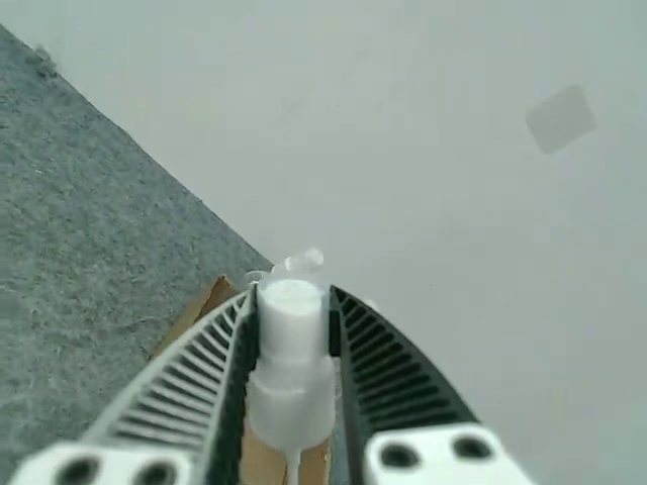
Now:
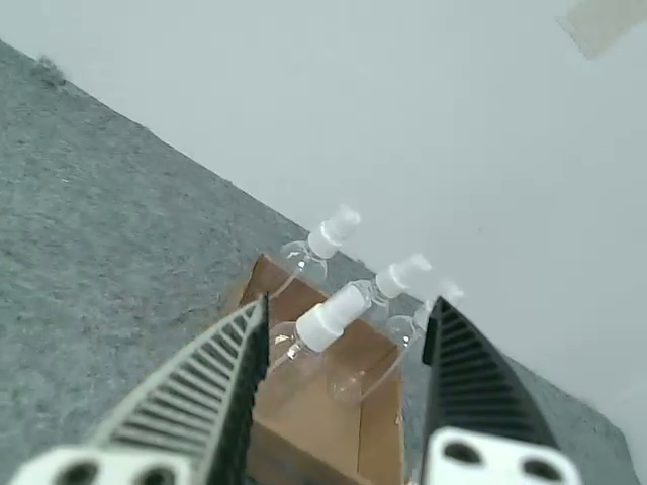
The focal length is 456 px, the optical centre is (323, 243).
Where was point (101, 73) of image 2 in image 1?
[95, 74]
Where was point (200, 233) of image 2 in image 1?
[164, 246]
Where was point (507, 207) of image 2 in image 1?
[457, 270]
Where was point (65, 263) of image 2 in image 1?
[25, 253]
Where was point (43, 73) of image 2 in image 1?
[37, 63]
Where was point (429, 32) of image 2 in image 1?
[411, 101]
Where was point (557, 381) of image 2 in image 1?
hidden
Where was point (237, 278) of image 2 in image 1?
[193, 295]
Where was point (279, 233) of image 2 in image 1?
[239, 257]
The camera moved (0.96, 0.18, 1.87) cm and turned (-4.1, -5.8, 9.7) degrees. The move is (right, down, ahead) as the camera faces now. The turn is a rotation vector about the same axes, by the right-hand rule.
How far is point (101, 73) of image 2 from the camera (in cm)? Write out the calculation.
Same point in image 1: (95, 74)
Lens distortion: small
Without the rotation = (95, 74) rotated by (4.1, 5.8, -9.7) degrees = (118, 82)
Shift in x = 118 − 101 = 17 px
Pixels from centre = 118 − 323 = -205 px
Depth = (focal length × move right − pixels from centre × move ahead) / shift = (456 × 0.96 − (-205) × 1.87) / 17 = (437.76 − (-383.35)) / 17 = 821.11 / 17 = 48.3 cm
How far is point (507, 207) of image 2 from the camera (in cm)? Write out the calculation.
Same point in image 1: (457, 270)
Lens distortion: small
Without the rotation = (457, 270) rotated by (4.1, 5.8, -9.7) degrees = (509, 210)
Shift in y = 210 − 207 = 3 px, too small to triangulate
Depth by eye ≈ 56.9 cm
